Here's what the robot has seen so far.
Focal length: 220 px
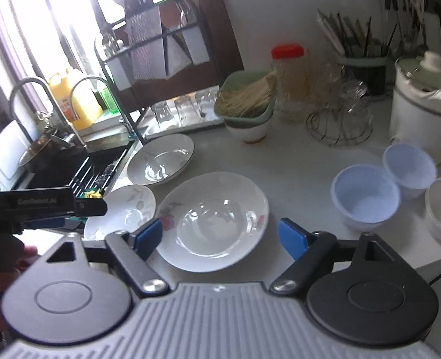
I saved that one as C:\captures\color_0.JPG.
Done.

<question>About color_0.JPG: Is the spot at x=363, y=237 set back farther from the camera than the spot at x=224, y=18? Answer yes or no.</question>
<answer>No</answer>
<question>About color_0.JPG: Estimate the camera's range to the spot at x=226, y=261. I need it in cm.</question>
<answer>~30.5 centimetres</answer>
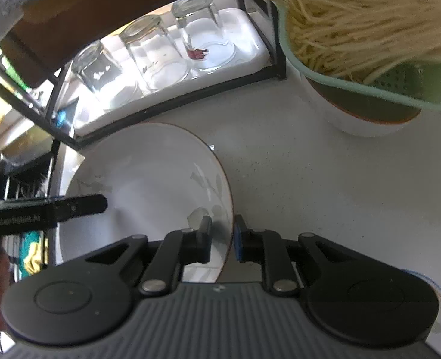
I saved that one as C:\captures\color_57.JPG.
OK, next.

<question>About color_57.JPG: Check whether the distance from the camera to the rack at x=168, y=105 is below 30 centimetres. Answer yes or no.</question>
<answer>Yes</answer>
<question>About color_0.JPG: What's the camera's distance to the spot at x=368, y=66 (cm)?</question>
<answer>~43.7 centimetres</answer>
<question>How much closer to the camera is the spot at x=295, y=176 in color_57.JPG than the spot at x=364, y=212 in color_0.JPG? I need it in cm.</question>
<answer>12.5 centimetres</answer>
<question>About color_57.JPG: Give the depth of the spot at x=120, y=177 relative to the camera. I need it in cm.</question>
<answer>~20.1 centimetres</answer>
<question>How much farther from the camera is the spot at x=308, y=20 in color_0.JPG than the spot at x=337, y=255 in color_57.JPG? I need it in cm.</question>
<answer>39.9 centimetres</answer>
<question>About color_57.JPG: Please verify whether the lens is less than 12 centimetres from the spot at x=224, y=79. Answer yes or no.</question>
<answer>No</answer>
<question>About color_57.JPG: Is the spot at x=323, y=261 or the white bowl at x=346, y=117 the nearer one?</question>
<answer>The spot at x=323, y=261</answer>
